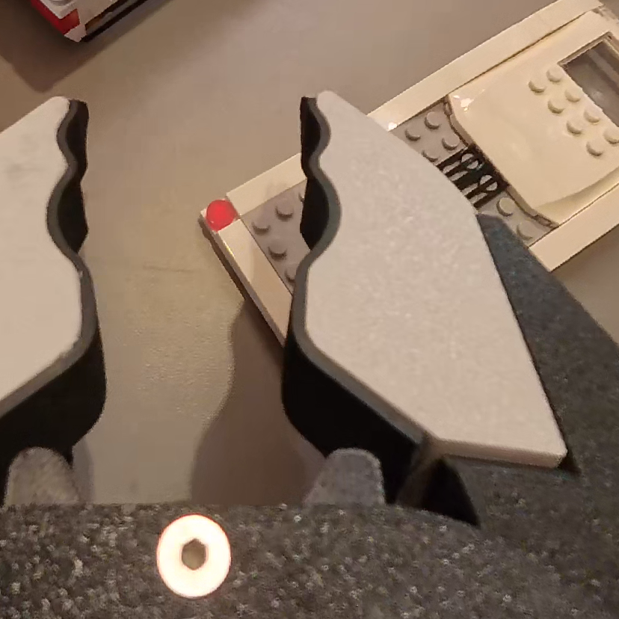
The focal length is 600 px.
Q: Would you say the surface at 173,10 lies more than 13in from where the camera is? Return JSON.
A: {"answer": false}
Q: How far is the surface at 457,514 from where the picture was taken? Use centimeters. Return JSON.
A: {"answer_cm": 7.0}
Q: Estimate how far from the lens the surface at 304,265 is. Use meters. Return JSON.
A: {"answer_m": 0.085}
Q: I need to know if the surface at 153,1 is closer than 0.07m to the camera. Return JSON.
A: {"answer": false}
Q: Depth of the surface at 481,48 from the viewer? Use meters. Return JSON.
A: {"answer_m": 0.188}
